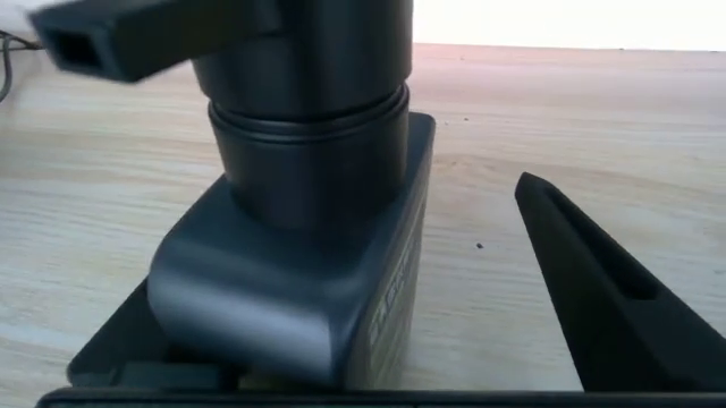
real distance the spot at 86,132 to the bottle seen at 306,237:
34 cm
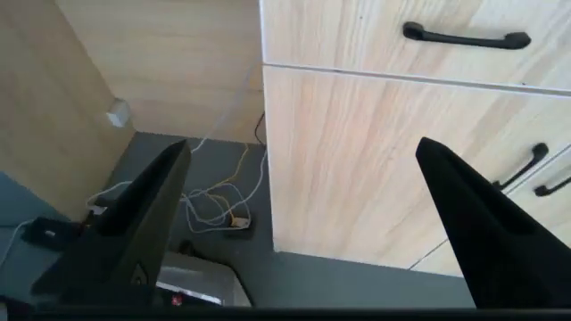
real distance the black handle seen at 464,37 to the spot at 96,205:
133 cm
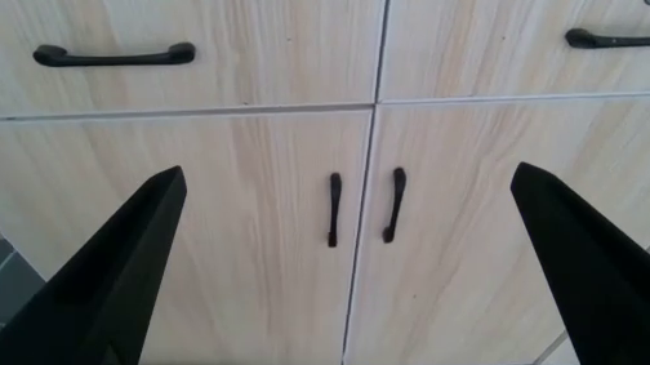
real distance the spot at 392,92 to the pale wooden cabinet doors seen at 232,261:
37 cm
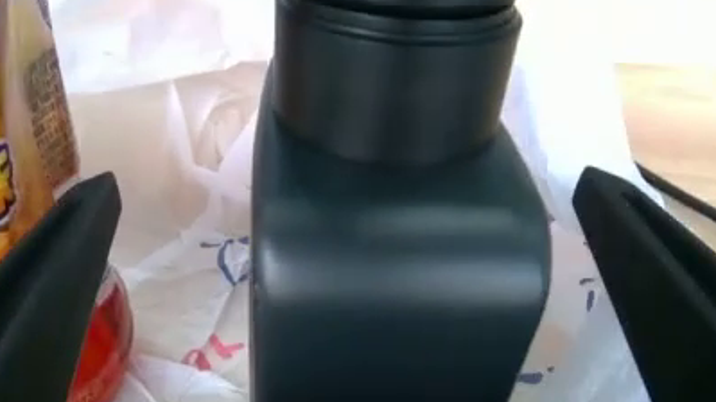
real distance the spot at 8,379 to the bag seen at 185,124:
20 cm
